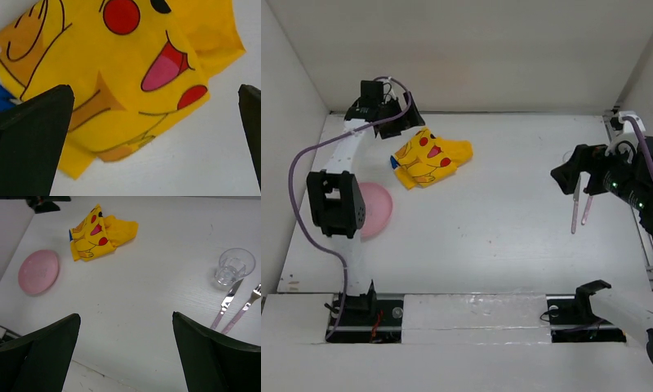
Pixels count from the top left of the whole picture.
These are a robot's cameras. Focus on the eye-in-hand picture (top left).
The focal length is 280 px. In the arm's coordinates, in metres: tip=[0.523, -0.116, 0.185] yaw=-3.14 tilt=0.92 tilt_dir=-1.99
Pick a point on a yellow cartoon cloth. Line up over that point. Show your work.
Yellow cartoon cloth: at (114, 52)
Spot straight below the gripper: (96, 68)
Offset right in the image ≈ 0.015 m
Offset up in the image ≈ 0.015 m
Image right, in the arm's axes = (cos(yaw), sin(yaw)) = (cos(-3.14), sin(-3.14)) = (-1.000, -0.002)
Image up, in the arm's axes = (-sin(yaw), cos(yaw)) = (0.002, -1.000)
Move = offset right * image right + offset up * image up = 0.015 * (-1.000, -0.002) + 0.015 * (0.002, -1.000) = (-0.015, -0.015) m
Target = tip + move = (0.523, -0.116) + (-0.015, -0.015) = (0.508, -0.131) m
Distance to move = sqrt((-0.015)^2 + (-0.015)^2) = 0.021 m
Lined up before the move (within 0.02 m)? 0.021 >= 0.02, so no
